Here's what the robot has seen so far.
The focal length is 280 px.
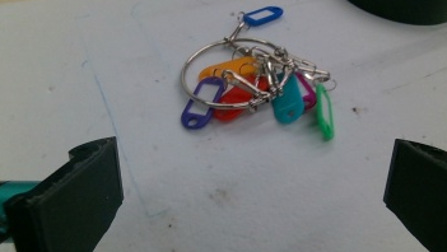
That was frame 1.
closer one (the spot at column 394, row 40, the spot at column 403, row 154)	the spot at column 403, row 154
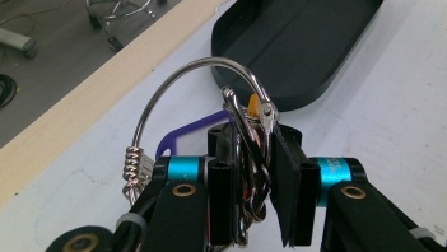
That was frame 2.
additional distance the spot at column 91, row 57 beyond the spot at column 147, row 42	84 centimetres
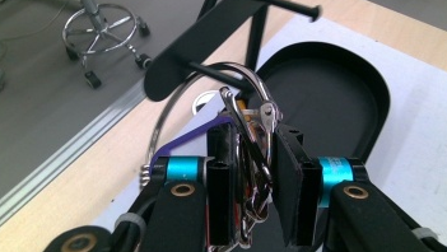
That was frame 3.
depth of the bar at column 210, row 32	15 centimetres
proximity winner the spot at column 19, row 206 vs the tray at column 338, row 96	the tray at column 338, row 96
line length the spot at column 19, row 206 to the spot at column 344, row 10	110 centimetres
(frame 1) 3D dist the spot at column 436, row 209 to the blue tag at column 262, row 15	25 centimetres
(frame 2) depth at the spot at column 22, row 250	25 centimetres
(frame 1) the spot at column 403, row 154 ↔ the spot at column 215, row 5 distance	26 centimetres
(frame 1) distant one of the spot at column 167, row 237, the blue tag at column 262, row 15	the blue tag at column 262, row 15
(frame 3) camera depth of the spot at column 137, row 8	143 centimetres
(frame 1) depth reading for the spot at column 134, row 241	15 centimetres
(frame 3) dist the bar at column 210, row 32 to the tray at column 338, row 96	26 centimetres
